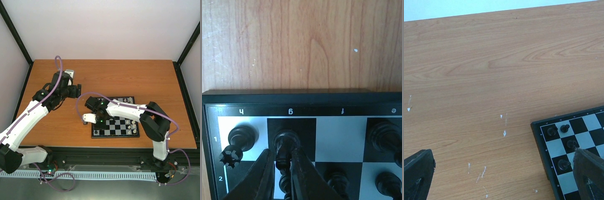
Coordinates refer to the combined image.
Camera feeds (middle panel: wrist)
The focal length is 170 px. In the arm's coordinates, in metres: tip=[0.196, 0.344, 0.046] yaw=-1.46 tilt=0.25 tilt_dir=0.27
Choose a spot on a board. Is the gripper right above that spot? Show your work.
Board: pixel (285, 99)
Where the gripper would land: (282, 156)
Error right in the picture ≈ 0.001 m
Error up in the picture ≈ 0.030 m
Picture right, in the arm's axes = (cos(yaw), sin(yaw)) = (cos(-1.46), sin(-1.46)) = (0.111, -0.994)
Picture up, in the arm's axes = (-sin(yaw), cos(yaw)) = (0.994, 0.111)
Move = error right × picture right + error up × picture up = 0.001 × (0.111, -0.994) + 0.030 × (0.994, 0.111) = (0.030, 0.002) m
Target = tip + move = (0.196, 0.344) + (0.030, 0.002) = (0.226, 0.346) m
Distance to move = √(0.030² + 0.002²) = 0.030 m
Lined up (within 0.02 m)? 0.030 ≥ 0.02, so no
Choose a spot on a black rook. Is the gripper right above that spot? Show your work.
Black rook: pixel (242, 136)
Where the gripper would land: (282, 156)
Error right in the picture ≈ -0.024 m
Error up in the picture ≈ 0.009 m
Picture right, in the arm's axes = (cos(yaw), sin(yaw)) = (cos(-1.46), sin(-1.46)) = (0.111, -0.994)
Picture up, in the arm's axes = (-sin(yaw), cos(yaw)) = (0.994, 0.111)
Move = error right × picture right + error up × picture up = -0.024 × (0.111, -0.994) + 0.009 × (0.994, 0.111) = (0.006, 0.025) m
Target = tip + move = (0.196, 0.344) + (0.006, 0.025) = (0.202, 0.369) m
Distance to move = √(0.006² + 0.025²) = 0.026 m
Lined up (within 0.02 m)? 0.026 ≥ 0.02, so no
